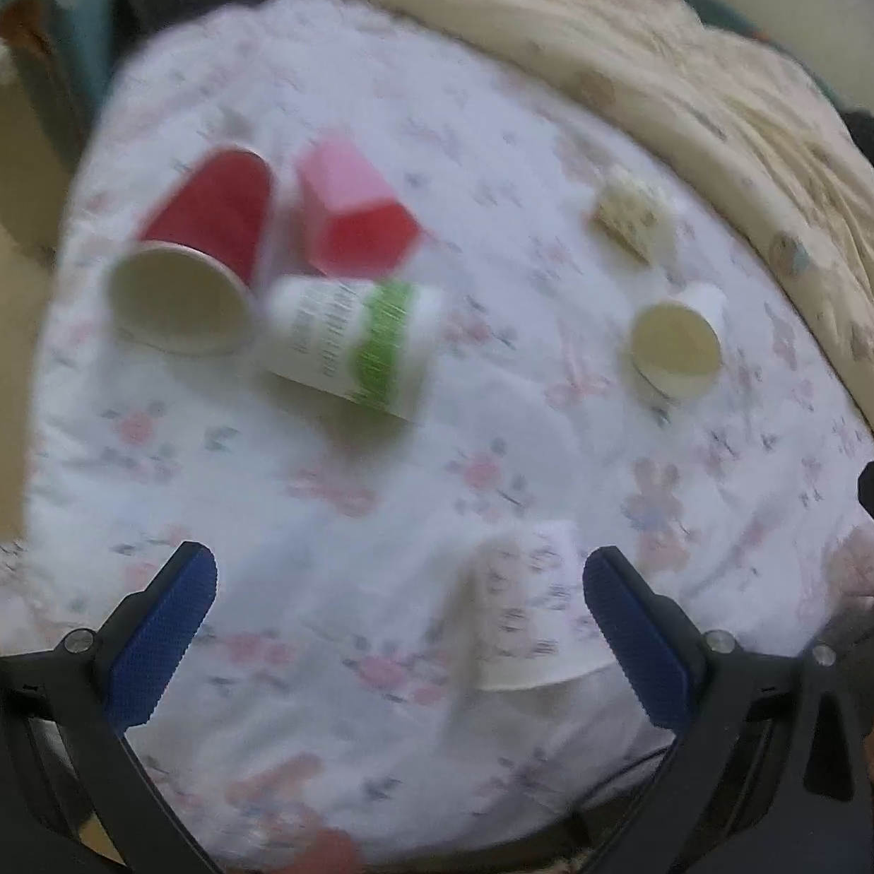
Question: is the white cup at (362, 341) more than 0.13 m across
Yes or no?
Answer: no

Question: In camera terms, the target is the red cup at (181, 287): what left/right, up/down and forward/back move should the white cup at (362, 341) make to get there? Roughly is fine.
Answer: 0.09 m to the left, then 0.03 m up, then 0.00 m forward

